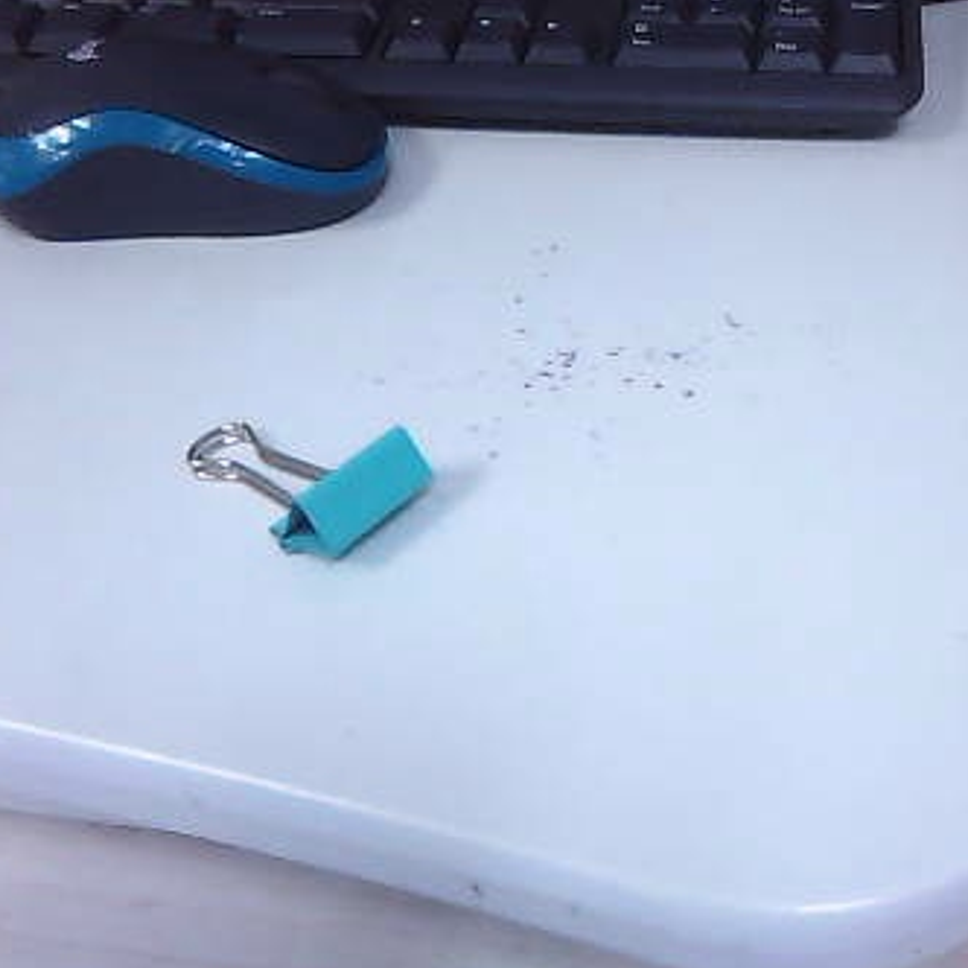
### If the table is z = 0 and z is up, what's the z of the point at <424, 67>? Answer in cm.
About 1.7 centimetres

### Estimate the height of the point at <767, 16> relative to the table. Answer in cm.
About 2.3 centimetres

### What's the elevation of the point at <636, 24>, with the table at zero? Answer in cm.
About 2.2 centimetres

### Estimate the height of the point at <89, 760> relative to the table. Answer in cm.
About 0.0 centimetres

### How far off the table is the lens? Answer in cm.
About 15.8 centimetres

